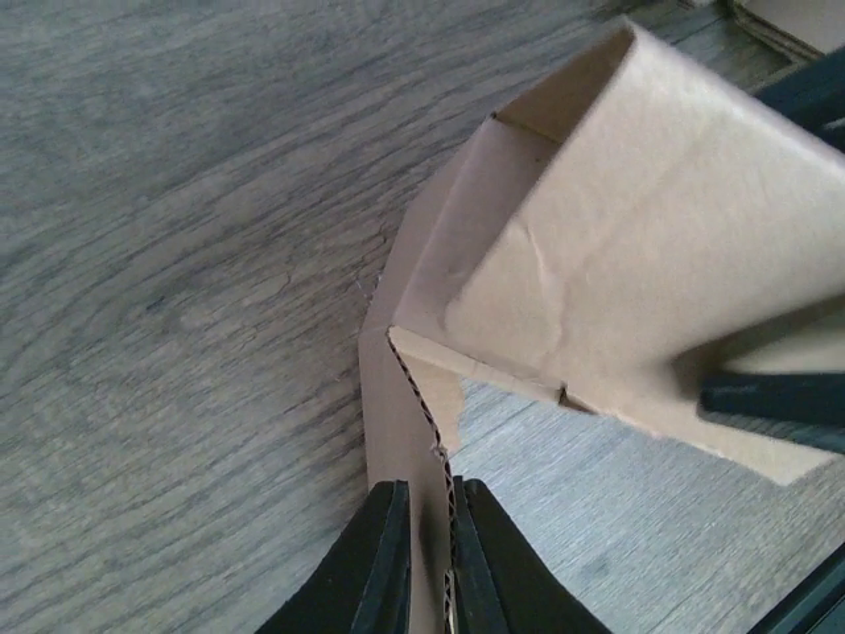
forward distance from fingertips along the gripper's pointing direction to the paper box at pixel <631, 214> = 0.8 cm
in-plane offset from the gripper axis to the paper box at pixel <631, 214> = 3.1 cm right, 5.3 cm up
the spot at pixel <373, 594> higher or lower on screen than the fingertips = lower
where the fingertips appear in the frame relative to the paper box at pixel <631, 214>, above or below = below
